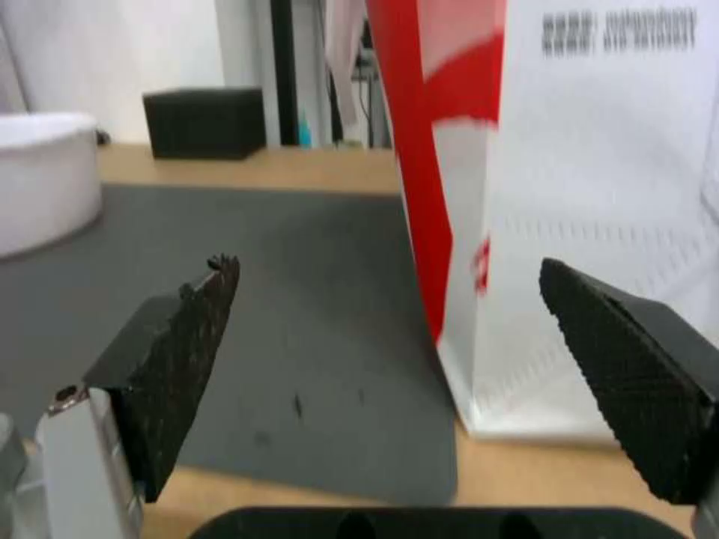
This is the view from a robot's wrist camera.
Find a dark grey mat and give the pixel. [285, 299]
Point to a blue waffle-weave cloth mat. No blue waffle-weave cloth mat in this image
